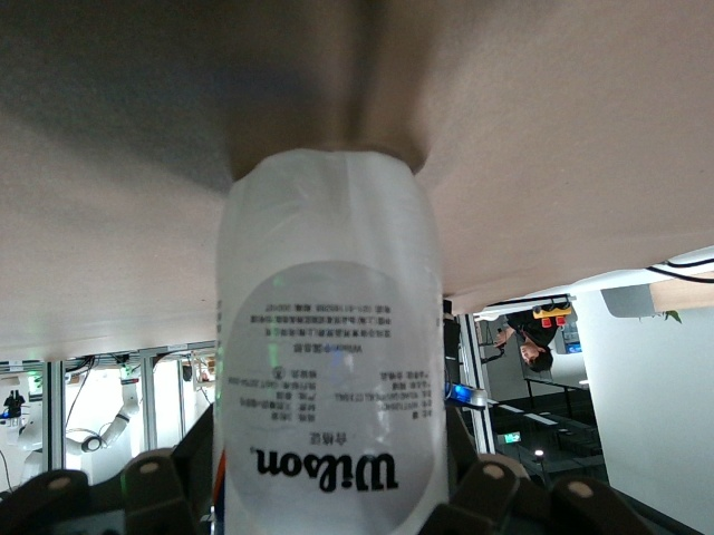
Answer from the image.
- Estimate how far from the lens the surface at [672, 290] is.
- About 1292mm.
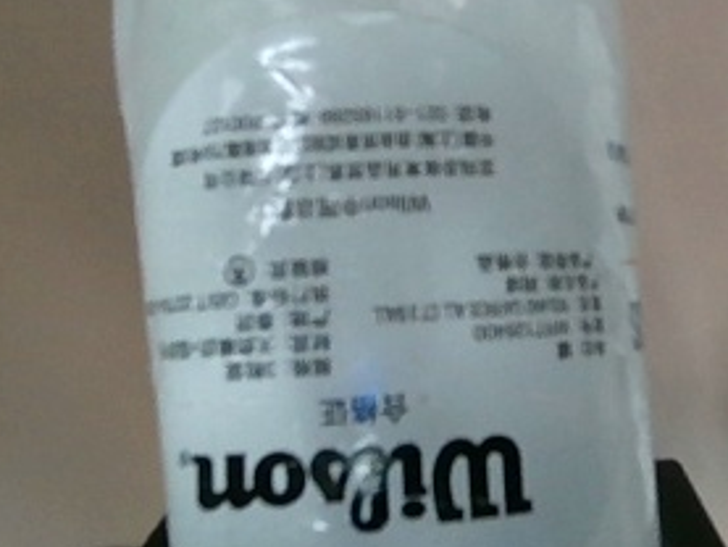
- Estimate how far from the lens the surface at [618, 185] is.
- About 125mm.
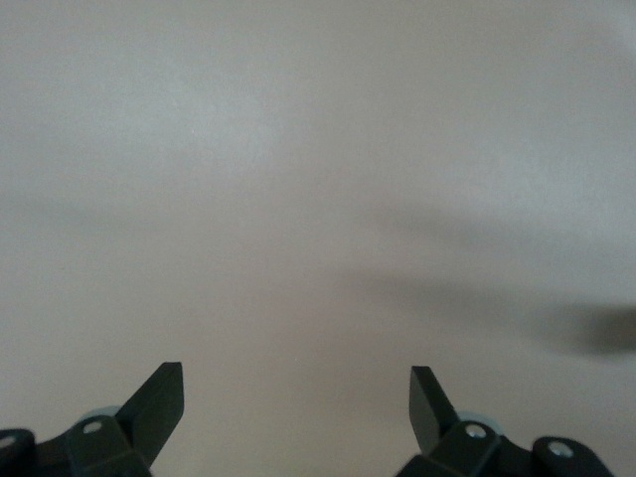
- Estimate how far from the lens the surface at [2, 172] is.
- About 516mm.
